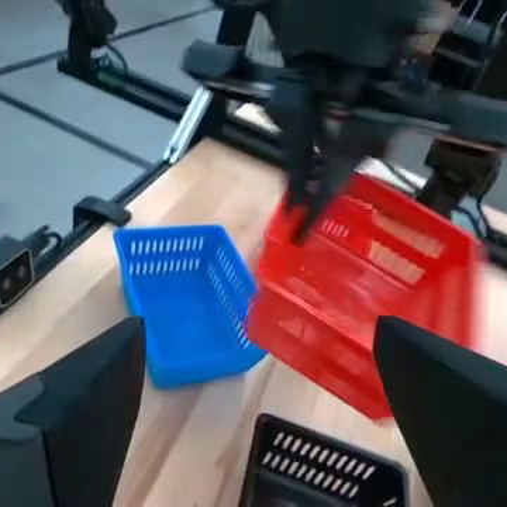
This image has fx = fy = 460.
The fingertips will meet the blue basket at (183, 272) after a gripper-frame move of 0.045 meters to the left, 0.124 meters down and 0.339 meters forward.
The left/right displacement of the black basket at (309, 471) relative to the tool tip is 0.056 meters to the right.
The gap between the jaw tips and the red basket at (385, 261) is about 0.256 meters.
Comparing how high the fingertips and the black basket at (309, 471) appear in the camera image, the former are higher.
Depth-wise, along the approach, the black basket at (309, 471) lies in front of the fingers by 0.160 meters.
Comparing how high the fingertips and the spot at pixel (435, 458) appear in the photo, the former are higher.
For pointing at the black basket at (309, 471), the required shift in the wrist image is down.
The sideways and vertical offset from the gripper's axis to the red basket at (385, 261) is 0.113 meters to the right and 0.066 meters down.
